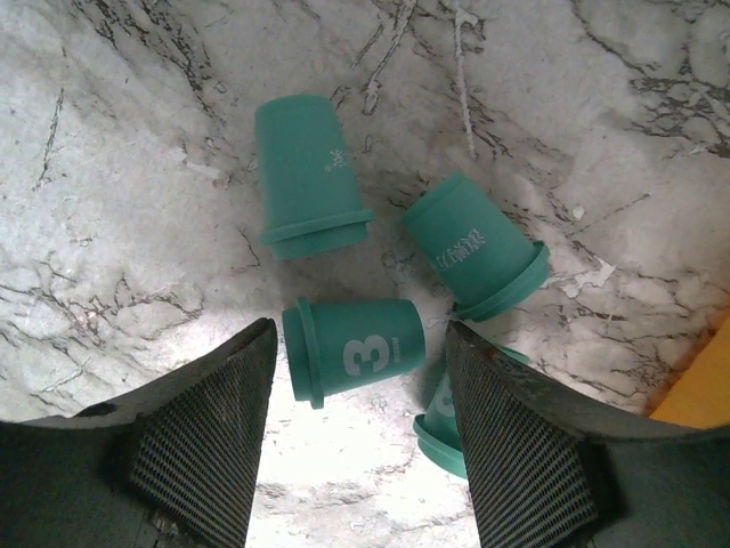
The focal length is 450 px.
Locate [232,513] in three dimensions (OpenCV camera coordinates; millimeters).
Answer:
(-30, 54, 102)

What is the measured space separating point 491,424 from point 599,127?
11.5cm

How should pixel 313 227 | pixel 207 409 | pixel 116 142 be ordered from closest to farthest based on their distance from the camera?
pixel 207 409 < pixel 313 227 < pixel 116 142

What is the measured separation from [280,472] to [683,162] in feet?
0.63

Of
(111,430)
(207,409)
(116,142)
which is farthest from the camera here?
(116,142)

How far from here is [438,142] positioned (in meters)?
0.15

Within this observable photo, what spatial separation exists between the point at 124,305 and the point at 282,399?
0.217ft

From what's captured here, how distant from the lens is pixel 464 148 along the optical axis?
15.3cm

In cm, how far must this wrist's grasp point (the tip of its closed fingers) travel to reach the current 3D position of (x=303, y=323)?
2.2

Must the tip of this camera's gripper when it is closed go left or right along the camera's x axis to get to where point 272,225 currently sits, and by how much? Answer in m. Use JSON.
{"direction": "left", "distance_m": 0.020}

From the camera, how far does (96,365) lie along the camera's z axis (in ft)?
0.53

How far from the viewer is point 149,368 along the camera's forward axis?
163 millimetres

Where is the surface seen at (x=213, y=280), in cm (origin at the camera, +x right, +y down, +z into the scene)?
(-5.3, 0.2, 15.8)

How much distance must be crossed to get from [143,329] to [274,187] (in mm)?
78

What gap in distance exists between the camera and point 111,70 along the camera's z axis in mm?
140

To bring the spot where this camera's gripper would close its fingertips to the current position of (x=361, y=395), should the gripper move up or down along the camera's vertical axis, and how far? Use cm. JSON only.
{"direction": "down", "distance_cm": 2.8}

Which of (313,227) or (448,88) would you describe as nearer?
(313,227)

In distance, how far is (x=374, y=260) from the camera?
16.0cm

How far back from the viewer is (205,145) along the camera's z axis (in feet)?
0.48

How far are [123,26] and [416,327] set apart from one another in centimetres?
13.1

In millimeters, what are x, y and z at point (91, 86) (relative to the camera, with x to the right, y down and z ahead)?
(-87, -60, 141)

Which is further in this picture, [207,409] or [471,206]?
[471,206]

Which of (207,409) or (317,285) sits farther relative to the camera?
(317,285)

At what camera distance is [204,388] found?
0.09m

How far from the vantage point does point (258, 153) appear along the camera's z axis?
0.432ft

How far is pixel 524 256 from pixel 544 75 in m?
0.07

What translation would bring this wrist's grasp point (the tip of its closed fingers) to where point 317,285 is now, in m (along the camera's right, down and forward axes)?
(-0.011, -0.014, 0.011)
